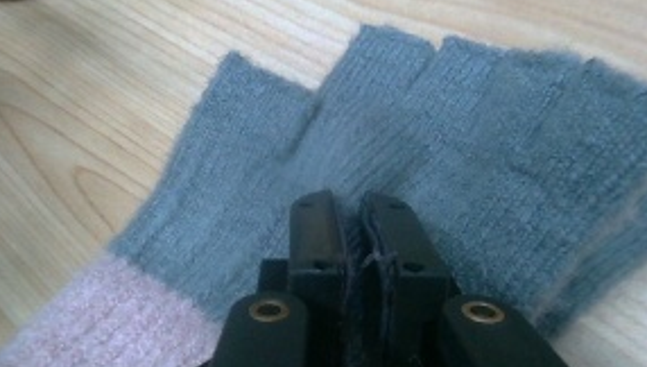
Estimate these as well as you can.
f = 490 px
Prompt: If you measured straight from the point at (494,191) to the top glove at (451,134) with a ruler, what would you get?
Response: 0.016 m

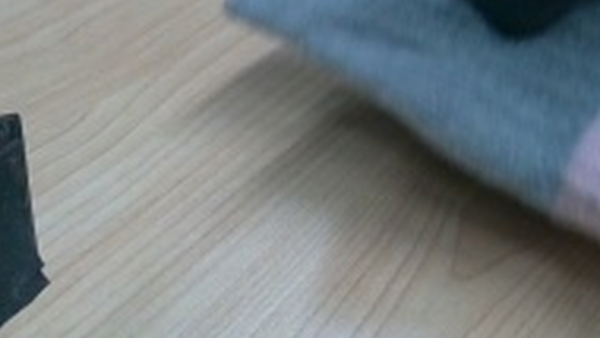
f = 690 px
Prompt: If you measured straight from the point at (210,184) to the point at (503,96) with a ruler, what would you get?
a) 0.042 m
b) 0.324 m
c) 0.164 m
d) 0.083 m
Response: d) 0.083 m

